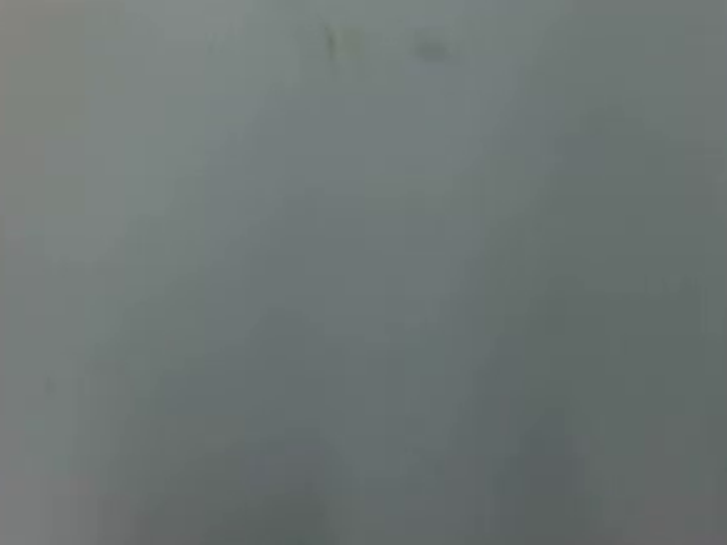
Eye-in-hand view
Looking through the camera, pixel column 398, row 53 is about 22.2 centimeters away.
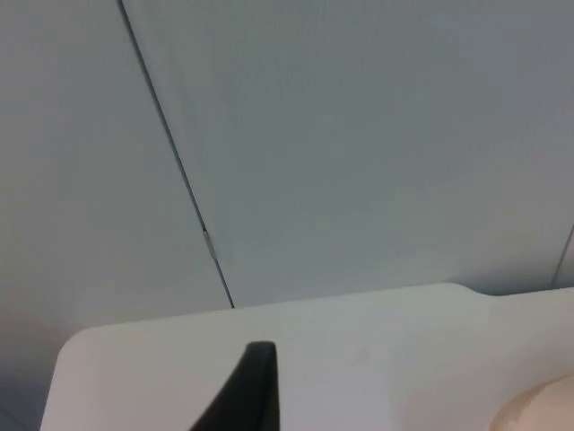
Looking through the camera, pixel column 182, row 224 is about 56.3 centimeters away.
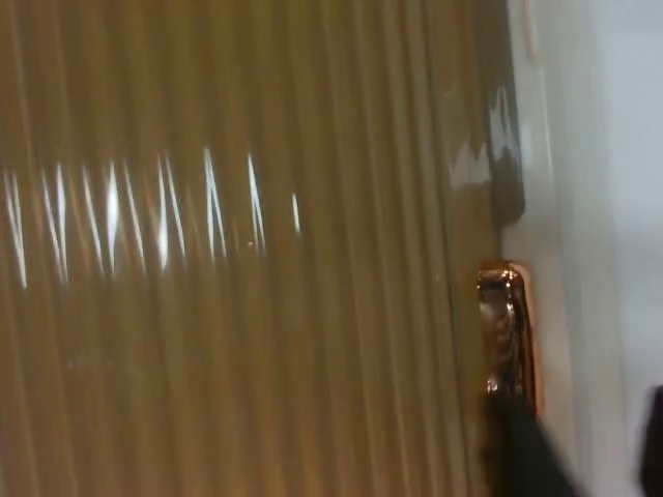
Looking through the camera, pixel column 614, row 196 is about 28.0 centimeters away.
